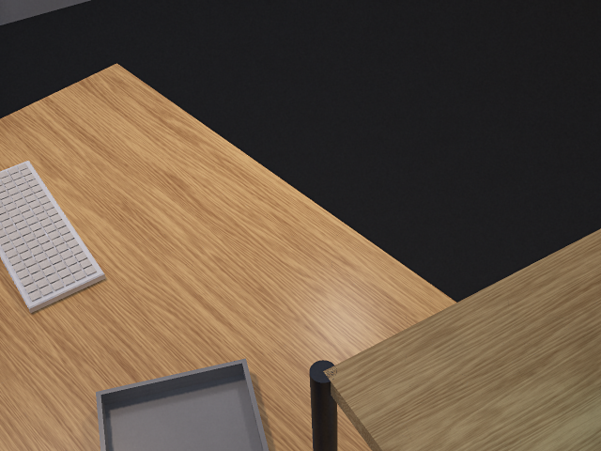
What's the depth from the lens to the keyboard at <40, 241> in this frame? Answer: Estimated at 4.6 ft.
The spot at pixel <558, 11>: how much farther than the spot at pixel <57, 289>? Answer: Roughly 7.2 ft farther from the camera.
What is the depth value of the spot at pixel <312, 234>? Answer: Around 4.7 ft.
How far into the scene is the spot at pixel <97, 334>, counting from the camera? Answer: Looks like 4.2 ft.
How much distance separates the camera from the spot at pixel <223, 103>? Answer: 10.3 ft or so.
